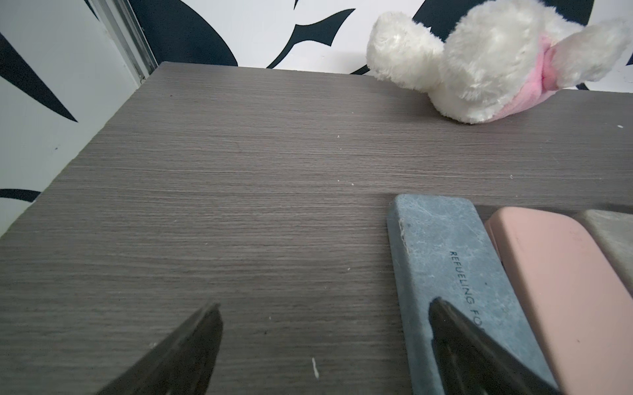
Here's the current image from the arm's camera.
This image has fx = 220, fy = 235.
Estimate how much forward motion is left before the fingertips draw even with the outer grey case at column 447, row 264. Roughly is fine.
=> Roughly 0.05 m.
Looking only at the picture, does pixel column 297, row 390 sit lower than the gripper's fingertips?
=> Yes.
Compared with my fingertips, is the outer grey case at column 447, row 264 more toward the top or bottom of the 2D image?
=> The outer grey case at column 447, row 264 is closer to the top edge than the fingertips.
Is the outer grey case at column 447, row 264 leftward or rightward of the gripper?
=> Right, I think.
